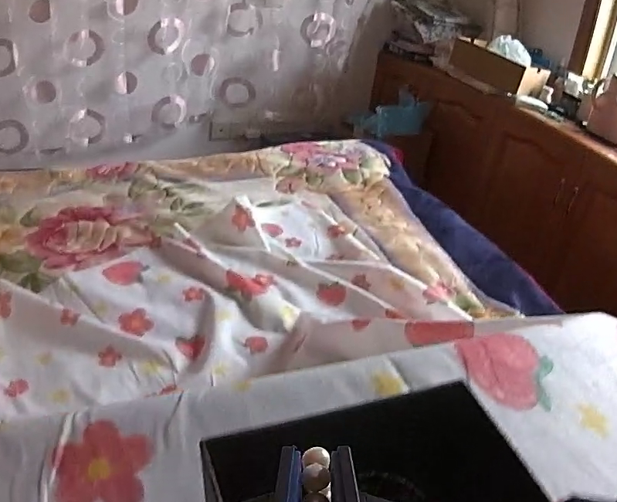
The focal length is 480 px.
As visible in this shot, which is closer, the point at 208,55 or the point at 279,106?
the point at 208,55

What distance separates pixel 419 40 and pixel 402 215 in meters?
1.199

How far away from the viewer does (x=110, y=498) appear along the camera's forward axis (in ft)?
0.625

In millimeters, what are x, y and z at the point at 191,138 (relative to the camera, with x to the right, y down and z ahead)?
(-485, -486, 1933)

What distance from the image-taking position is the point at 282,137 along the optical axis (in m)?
2.043

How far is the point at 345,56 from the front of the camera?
77.78 inches

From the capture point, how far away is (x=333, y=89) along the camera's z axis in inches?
80.33

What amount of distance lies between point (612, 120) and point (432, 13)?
91.1cm

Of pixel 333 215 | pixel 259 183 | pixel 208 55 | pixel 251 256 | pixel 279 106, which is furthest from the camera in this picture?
pixel 279 106

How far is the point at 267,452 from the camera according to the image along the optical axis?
177 mm

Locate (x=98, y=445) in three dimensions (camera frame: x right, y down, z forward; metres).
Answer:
(-0.111, 0.096, 0.214)

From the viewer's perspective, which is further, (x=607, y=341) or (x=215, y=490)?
(x=607, y=341)

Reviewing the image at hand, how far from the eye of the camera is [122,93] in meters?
1.691

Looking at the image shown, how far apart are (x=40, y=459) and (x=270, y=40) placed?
6.208ft

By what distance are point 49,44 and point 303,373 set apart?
172.8cm

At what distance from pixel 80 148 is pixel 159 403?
5.795ft

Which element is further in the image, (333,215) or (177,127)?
(177,127)

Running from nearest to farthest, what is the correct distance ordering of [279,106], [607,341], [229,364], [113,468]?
[113,468] < [607,341] < [229,364] < [279,106]

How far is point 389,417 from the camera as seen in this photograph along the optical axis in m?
0.198

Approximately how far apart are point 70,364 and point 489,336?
0.538m

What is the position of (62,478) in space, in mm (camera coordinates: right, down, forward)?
(-125, 107, 194)

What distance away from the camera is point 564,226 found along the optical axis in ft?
4.425

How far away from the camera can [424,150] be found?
72.33 inches
